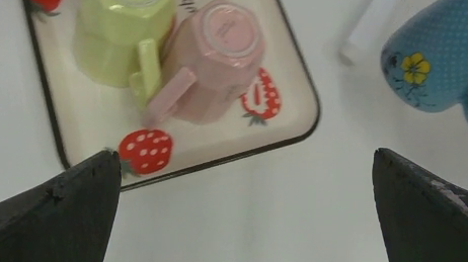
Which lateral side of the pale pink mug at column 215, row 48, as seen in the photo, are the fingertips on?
right

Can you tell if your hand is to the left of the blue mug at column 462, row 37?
yes

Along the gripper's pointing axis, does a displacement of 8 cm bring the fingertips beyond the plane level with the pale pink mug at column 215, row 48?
no

